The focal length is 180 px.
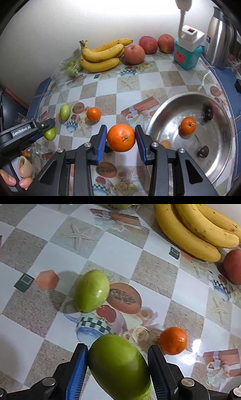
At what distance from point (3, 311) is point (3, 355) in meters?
0.06

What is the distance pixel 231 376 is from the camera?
241 millimetres

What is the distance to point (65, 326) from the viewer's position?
0.676 feet

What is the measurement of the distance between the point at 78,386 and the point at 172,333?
0.483 ft

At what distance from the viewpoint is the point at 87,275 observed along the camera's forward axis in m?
0.20

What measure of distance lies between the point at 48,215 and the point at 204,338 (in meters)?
0.32

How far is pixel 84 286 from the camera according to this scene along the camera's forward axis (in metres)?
0.20

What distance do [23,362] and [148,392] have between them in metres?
0.15

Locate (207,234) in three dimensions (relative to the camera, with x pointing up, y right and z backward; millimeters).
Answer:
(117, 154, -269)

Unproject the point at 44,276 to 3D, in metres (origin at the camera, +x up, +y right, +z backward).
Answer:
(0.034, -0.101, -0.220)

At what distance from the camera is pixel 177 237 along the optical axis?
0.946 ft

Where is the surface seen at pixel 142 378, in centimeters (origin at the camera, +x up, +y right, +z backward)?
(-4.7, 1.4, -10.1)

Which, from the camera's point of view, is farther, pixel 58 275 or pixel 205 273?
pixel 205 273

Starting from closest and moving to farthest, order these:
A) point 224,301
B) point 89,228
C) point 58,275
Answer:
1. point 58,275
2. point 89,228
3. point 224,301

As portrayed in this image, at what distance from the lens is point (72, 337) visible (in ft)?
0.67

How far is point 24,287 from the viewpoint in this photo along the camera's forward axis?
0.680 ft

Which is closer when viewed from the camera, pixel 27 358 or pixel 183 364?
pixel 27 358

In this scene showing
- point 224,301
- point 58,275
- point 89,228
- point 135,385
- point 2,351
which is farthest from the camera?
point 224,301

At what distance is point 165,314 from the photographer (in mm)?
247

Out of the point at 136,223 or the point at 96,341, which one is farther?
the point at 136,223

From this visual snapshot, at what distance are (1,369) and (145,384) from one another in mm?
169

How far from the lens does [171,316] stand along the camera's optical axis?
248mm

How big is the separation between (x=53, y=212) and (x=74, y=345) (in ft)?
0.72
